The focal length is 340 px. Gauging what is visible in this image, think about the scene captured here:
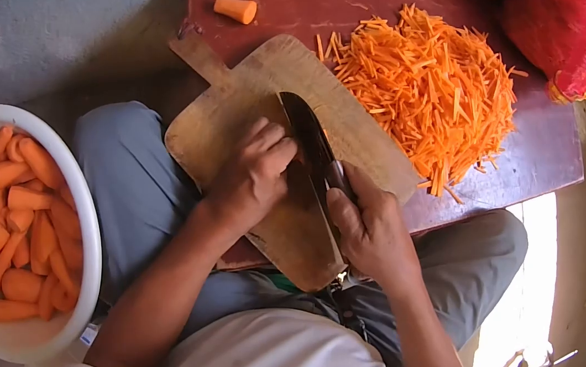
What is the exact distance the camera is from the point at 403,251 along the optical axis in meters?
0.331

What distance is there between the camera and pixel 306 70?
0.440 meters

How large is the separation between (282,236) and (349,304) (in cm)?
17.6

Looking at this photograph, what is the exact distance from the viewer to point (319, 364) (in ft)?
0.975

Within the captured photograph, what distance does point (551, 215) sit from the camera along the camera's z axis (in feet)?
3.699

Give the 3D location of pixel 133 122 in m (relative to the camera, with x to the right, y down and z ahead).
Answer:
(-0.194, -0.073, 0.375)

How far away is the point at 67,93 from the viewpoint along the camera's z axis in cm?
77.9

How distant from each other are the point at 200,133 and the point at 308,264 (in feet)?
0.721

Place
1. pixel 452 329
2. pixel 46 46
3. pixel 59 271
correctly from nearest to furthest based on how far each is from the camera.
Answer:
pixel 59 271
pixel 452 329
pixel 46 46

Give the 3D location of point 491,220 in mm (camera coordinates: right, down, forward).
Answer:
(327, 63, 488)

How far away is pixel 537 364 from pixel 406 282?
141.7 centimetres

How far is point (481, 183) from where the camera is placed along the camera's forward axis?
0.535m

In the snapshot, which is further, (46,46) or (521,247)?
(46,46)

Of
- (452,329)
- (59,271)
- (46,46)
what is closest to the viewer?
(59,271)

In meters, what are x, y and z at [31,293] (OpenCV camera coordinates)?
(-0.412, 0.183, 0.401)

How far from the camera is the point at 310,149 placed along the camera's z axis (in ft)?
1.438

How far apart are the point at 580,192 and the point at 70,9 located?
1989mm

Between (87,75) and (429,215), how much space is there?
0.837 m

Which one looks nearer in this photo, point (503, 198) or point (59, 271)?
point (59, 271)

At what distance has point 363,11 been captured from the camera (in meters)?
0.491

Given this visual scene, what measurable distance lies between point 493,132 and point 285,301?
0.439 m

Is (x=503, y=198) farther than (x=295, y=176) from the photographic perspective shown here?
Yes

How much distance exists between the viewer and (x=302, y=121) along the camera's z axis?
43.6 cm
